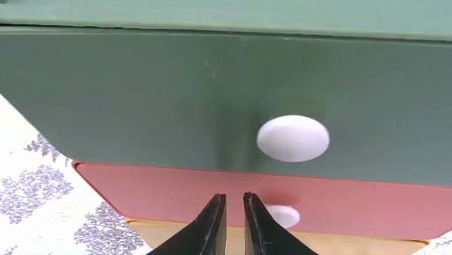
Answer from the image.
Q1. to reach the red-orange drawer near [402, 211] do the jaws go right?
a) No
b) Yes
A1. b)

